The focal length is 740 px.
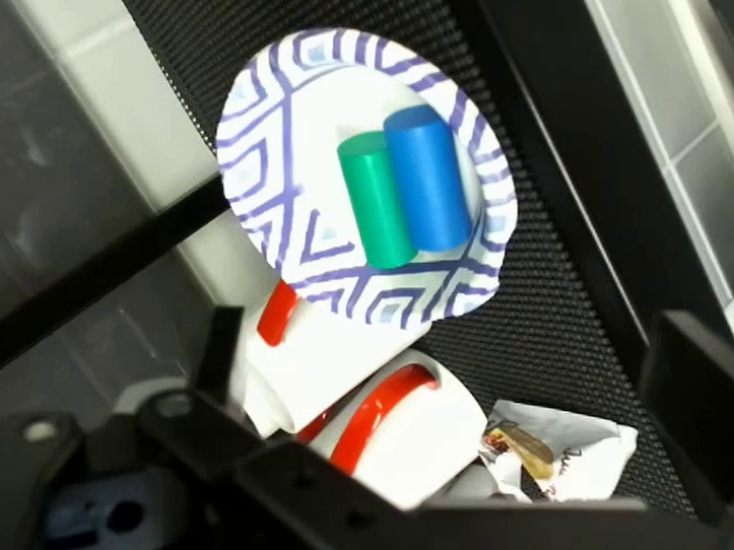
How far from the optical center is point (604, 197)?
31.2 centimetres

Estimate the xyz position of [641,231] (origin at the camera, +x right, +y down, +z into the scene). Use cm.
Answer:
(11.4, -1.8, 32.4)

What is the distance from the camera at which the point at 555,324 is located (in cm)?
36.6

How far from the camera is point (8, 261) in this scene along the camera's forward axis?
0.488m

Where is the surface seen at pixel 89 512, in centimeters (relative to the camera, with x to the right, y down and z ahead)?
(-4.0, 3.4, 10.5)

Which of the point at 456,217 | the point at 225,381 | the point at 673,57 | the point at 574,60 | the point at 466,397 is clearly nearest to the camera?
the point at 225,381

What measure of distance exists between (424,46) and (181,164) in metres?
0.288

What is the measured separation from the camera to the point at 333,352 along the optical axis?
42.5cm

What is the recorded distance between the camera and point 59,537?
95 millimetres

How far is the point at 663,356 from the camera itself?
0.158 meters

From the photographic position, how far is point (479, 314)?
415mm

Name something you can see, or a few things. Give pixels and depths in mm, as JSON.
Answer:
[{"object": "blue cylinder", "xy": [427, 182], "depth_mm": 317}, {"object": "wrapper", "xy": [570, 449], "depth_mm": 398}, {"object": "green cylinder", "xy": [376, 201], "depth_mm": 333}, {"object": "paper bowl", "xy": [308, 125], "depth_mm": 350}]

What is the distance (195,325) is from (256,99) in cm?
26.4

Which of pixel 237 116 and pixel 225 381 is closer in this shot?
pixel 225 381

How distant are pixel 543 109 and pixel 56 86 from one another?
1.176 feet

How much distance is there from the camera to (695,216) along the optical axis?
870 millimetres

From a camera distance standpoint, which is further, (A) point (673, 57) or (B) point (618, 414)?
(A) point (673, 57)

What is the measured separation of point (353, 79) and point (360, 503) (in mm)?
269
